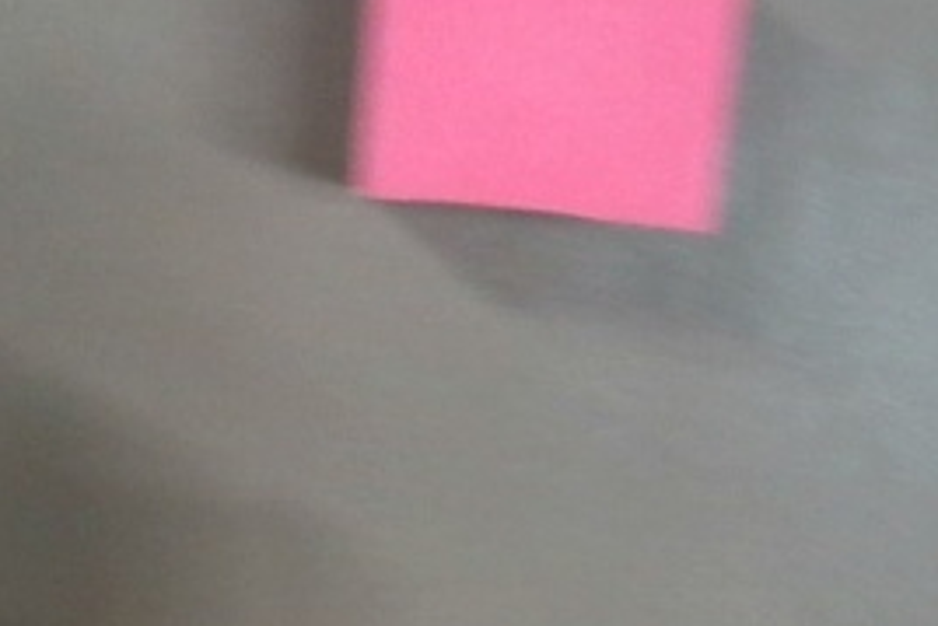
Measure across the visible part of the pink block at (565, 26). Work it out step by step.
Real size ≈ 6.2 cm
Edge pixels: (364, 5), (740, 46)
Size in pixels = √((740 - 364)² + (46 - 5)²) = 378 px
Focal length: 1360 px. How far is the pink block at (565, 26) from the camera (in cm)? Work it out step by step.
Depth = focal length · real size / size in pixels = 1360 · 6.2 / 378 = 22.3 cm
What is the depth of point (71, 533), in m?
0.30
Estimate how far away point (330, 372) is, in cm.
29.0
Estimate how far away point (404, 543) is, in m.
0.30
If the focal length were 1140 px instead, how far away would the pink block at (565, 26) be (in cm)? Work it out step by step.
Depth = focal length · real size / size in pixels = 1140 · 6.2 / 378 = 18.7 cm
